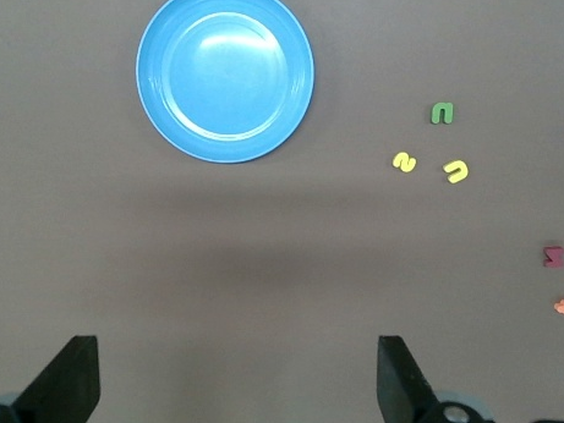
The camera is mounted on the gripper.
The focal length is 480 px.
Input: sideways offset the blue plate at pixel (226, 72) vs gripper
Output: 3.9 cm to the left.
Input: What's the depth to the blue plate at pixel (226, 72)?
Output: 54.1 cm.
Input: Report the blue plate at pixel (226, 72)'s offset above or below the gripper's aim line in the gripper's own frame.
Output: 13.6 cm up.
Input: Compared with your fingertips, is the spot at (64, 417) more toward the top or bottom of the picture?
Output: Bottom.
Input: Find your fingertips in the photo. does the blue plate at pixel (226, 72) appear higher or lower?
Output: Higher.
